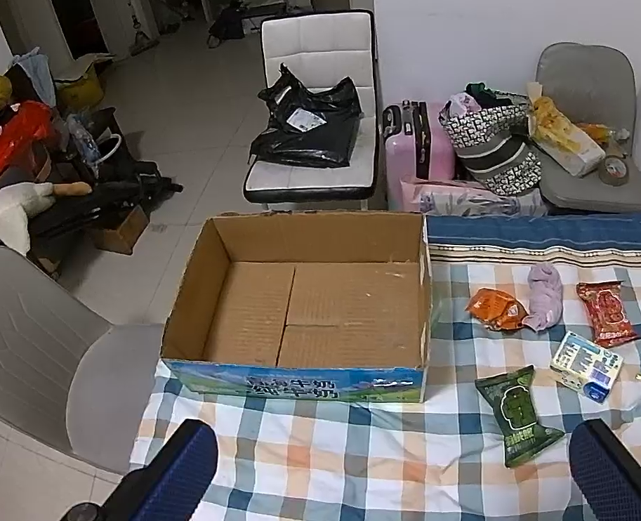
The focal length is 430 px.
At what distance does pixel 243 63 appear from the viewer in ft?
10.025

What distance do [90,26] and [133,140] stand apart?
7.493 feet

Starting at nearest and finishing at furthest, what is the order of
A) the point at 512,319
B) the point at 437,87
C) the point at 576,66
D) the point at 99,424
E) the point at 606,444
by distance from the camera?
the point at 606,444, the point at 512,319, the point at 99,424, the point at 576,66, the point at 437,87

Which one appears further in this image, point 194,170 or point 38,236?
point 194,170

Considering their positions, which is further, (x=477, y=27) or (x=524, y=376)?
(x=477, y=27)

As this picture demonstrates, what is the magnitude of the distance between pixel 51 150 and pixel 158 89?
1495 mm

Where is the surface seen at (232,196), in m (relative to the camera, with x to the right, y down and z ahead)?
(-0.418, -0.304, 2.001)

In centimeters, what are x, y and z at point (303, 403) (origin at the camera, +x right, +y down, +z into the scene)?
(-2.5, 18.1, 53.3)

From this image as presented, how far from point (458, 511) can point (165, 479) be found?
0.438m

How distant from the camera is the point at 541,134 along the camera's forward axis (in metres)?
1.190

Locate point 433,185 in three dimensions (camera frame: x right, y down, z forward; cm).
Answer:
(34.6, -23.9, 130.0)

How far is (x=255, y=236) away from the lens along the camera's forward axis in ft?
2.169

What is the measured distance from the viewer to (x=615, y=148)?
1.160 meters

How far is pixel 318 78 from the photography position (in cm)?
140.3

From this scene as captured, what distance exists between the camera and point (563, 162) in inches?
46.03

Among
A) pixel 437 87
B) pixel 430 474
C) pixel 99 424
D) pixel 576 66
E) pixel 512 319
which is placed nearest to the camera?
pixel 430 474

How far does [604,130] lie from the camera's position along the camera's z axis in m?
1.173

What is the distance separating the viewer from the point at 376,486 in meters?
0.445

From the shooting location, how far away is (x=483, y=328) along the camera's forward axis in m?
0.564

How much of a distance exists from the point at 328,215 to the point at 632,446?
524 mm

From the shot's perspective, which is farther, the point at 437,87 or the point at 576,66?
the point at 437,87

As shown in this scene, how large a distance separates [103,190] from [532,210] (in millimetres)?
1729

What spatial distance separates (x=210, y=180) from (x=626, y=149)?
1847mm
